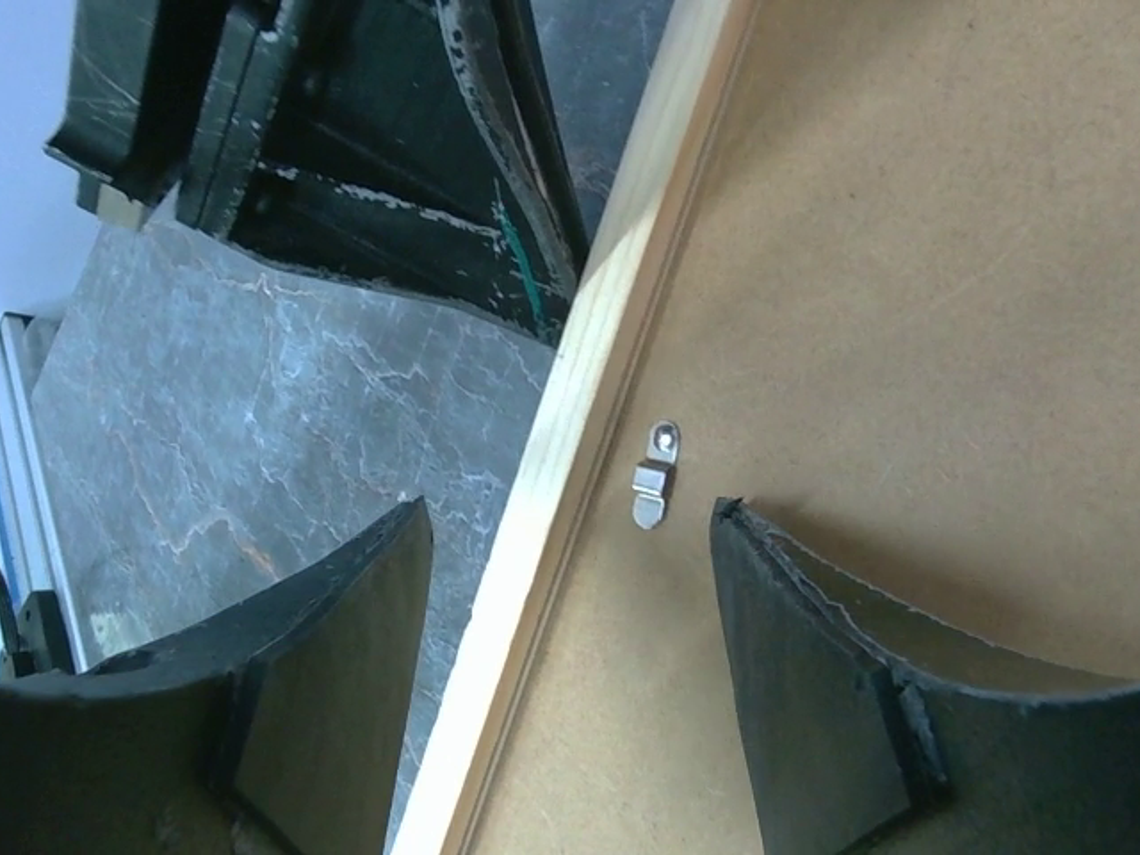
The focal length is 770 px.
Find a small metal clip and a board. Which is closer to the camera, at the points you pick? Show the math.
Small metal clip: at (658, 467), depth ≈ 16.6 cm
Board: at (989, 348), depth ≈ 12.8 cm
Compare the depths: 12.8 < 16.6
Answer: board
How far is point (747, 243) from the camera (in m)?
0.158
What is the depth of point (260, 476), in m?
0.288
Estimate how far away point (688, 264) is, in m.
0.166
